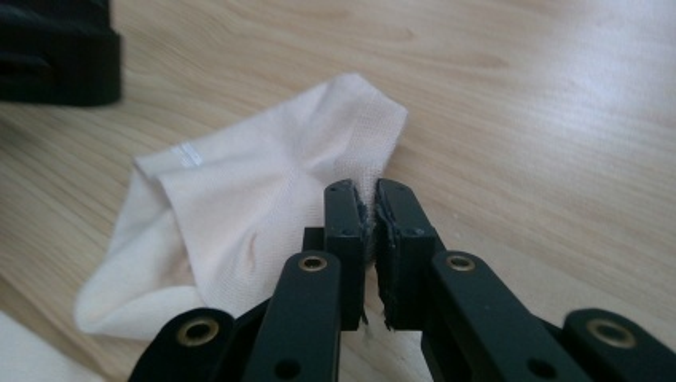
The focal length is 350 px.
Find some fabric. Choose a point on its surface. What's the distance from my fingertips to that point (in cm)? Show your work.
Where the fingertips would meet: pixel (364, 210), depth ≈ 11.2 cm
Fabric: pixel (224, 202), depth ≈ 11.8 cm
Forward = object depth - fingertip depth = 11.8 - 11.2 = 0.6 cm
Right of the fingertips ≈ -4.7 cm
Down from the fingertips ≈ -0.2 cm
Distance = sqrt(forward^2 + right^2 + down^2) = sqrt(0.6^2 + (-4.7)^2 + (-0.2)^2) = 4.7 cm
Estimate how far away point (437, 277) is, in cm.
6.8
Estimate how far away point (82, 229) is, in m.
0.136
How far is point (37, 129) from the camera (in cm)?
16.6
